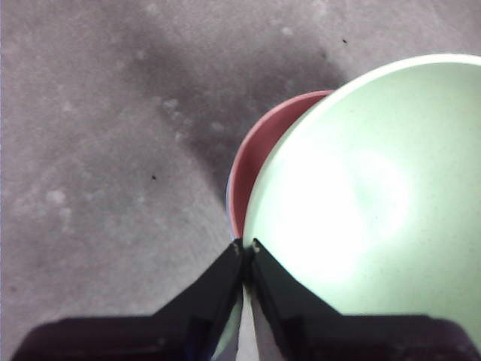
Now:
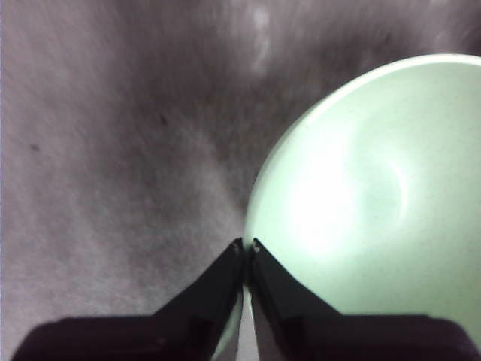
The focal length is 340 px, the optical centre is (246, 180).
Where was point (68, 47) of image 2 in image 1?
out of view
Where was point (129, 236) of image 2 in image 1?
out of view
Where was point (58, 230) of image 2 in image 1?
out of view
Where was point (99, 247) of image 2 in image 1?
out of view
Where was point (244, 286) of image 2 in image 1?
on the gripper
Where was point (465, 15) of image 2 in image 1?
[207, 139]
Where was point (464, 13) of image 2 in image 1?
[206, 138]
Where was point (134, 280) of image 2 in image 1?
out of view
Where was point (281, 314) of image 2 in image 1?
on the gripper
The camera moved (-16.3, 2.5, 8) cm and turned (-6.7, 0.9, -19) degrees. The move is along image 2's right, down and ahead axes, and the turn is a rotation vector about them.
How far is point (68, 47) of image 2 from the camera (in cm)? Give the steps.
Same point in image 1: out of view, so can't triangulate
Estimated depth ~ 20.4 cm
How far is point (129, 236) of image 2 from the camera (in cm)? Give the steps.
Same point in image 1: out of view, so can't triangulate
Estimated depth ~ 20.9 cm
